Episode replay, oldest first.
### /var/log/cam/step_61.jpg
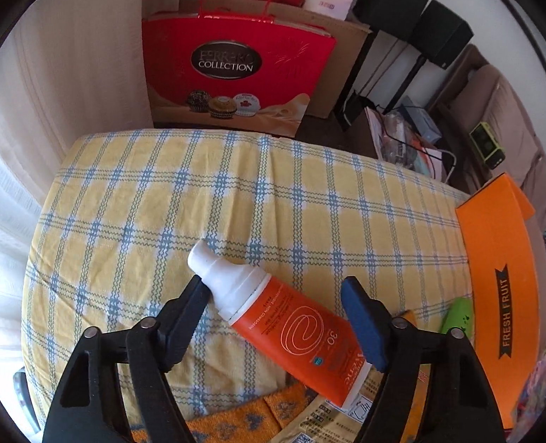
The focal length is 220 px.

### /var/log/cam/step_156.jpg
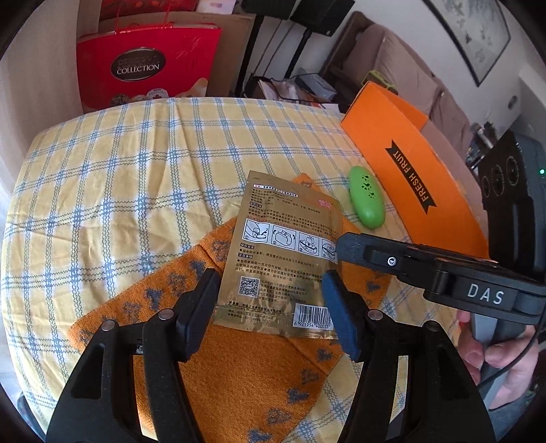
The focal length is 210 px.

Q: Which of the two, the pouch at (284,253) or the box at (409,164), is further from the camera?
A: The box
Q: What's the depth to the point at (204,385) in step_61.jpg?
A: Roughly 92 millimeters
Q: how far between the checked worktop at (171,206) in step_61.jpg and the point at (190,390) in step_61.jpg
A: Roughly 115 millimeters
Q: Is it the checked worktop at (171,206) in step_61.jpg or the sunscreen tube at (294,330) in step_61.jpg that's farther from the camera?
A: The checked worktop
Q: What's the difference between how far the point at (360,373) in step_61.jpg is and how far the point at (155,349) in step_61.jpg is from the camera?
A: Roughly 30 millimeters
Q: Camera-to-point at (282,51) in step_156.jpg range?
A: Roughly 702 millimeters
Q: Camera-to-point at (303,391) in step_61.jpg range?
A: Roughly 93 millimeters
